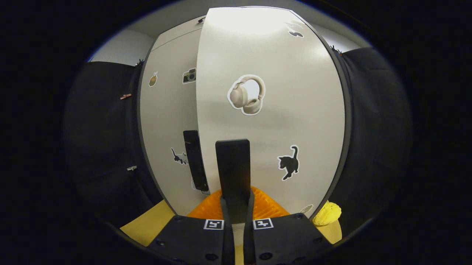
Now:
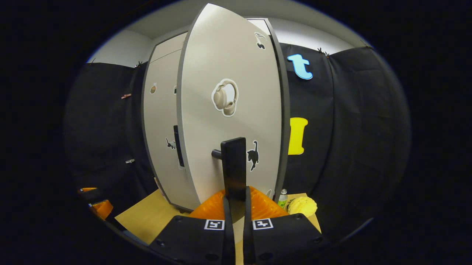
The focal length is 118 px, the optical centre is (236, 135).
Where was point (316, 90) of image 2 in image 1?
hidden
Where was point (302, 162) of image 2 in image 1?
hidden
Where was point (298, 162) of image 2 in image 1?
hidden
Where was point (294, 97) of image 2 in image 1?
hidden
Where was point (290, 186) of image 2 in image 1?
hidden
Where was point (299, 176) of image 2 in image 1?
hidden
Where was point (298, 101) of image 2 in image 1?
hidden
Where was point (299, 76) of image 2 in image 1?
hidden
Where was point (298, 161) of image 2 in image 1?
hidden
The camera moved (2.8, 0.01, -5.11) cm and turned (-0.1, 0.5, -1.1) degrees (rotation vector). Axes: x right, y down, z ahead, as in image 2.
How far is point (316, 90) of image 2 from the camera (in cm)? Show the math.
In image 1: hidden, so can't triangulate
Depth by eye ≈ 69.0 cm
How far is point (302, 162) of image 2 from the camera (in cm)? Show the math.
In image 1: hidden, so can't triangulate
Depth by eye ≈ 79.9 cm
